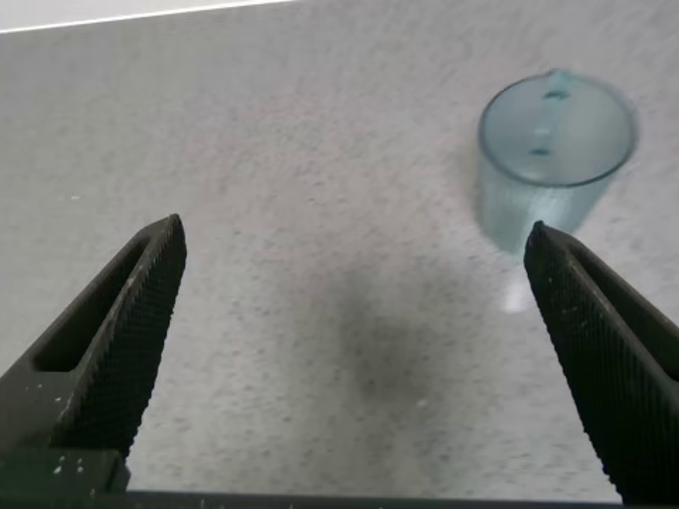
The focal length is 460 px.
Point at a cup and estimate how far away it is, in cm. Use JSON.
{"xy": [559, 119], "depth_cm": 31.6}
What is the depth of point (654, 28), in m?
0.408
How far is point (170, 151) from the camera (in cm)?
49.0
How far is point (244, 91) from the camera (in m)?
0.505
